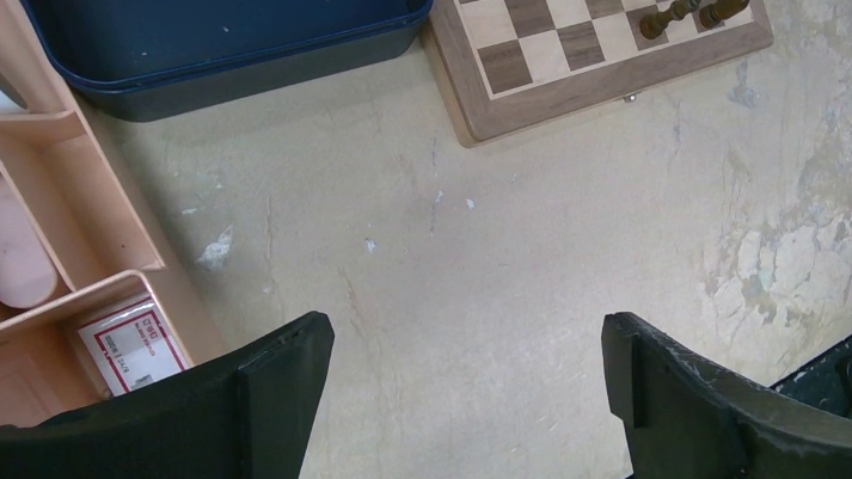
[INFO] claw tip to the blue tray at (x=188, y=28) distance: 25.8 cm
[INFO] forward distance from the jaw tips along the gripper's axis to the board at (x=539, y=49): 24.1 cm
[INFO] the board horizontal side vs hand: right
